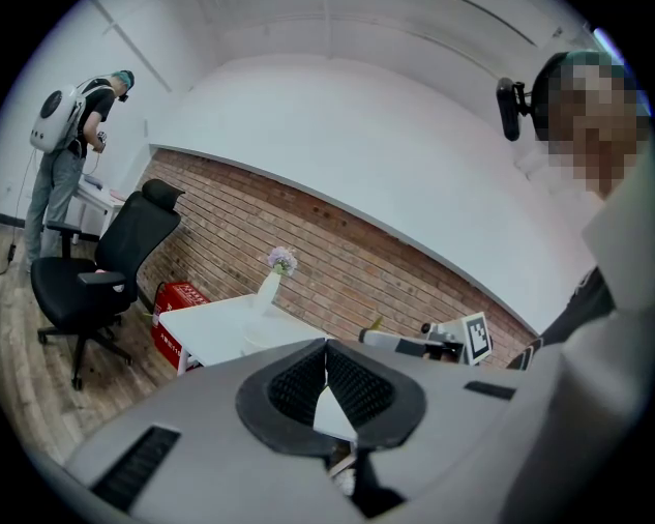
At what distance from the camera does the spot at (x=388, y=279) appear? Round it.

Roughly 89 centimetres from the viewpoint.

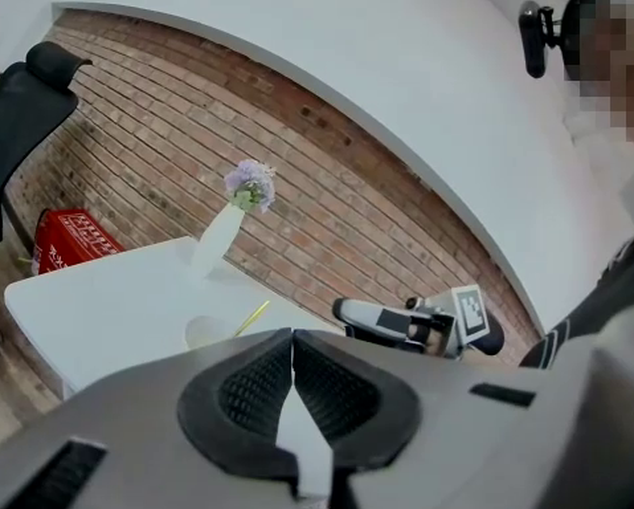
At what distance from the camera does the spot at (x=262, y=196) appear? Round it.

Roughly 44 centimetres from the viewpoint.

